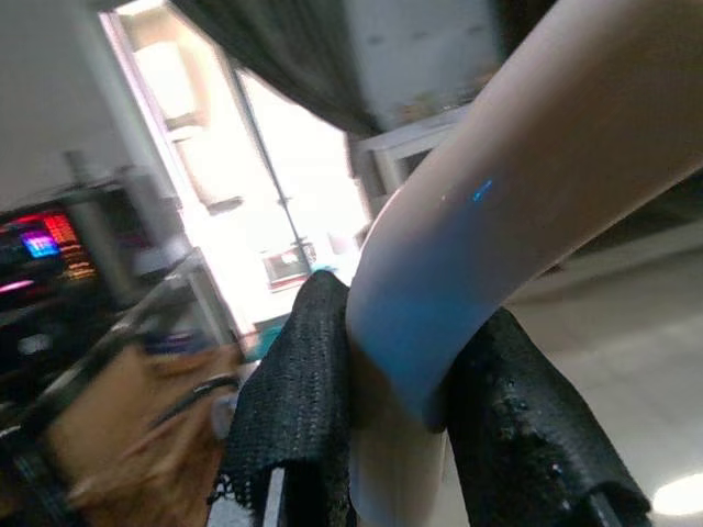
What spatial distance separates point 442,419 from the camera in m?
0.076

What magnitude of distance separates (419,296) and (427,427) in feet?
0.089

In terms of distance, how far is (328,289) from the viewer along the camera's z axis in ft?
0.257

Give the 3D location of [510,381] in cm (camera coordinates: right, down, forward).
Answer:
(2.1, 1.7, 6.1)

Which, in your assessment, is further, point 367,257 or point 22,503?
point 22,503

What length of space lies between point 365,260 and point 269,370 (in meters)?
0.021

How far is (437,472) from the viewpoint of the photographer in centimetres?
9.0

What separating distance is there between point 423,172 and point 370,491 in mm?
63

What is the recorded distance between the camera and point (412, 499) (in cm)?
8.8

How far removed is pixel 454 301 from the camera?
6.2 centimetres

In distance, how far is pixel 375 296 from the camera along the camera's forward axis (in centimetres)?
6.6

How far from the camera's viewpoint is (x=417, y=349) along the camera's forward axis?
6.6 centimetres

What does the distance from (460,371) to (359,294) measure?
0.065 feet

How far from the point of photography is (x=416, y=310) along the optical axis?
64 millimetres

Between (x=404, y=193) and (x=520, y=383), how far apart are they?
0.031 meters

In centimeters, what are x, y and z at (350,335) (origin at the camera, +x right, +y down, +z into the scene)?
(0.0, 1.2, 7.0)

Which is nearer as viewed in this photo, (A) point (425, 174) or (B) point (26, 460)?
(A) point (425, 174)

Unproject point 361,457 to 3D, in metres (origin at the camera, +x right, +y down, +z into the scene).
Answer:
(0.002, 0.036, 0.081)

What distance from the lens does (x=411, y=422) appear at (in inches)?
2.93

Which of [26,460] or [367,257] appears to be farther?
[26,460]
